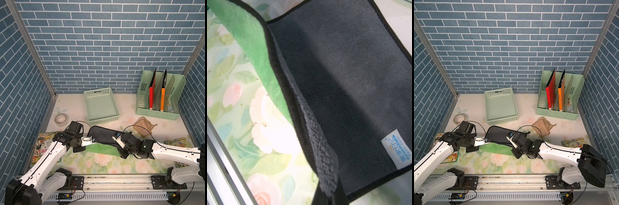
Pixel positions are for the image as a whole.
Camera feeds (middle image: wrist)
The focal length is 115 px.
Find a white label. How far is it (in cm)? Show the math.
Pixel: (397, 149)
Edge pixels: (389, 155), (406, 144)
Apparent span = √((406 - 389)² + (155 - 144)²) = 20 px
True span ≈ 2.6 cm
Distance = focal length · true span / apparent span = 115 · 2.6 / 20 = 14.9 cm
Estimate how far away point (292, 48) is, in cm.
19.9
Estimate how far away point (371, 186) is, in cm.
15.2
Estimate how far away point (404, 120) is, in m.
0.158
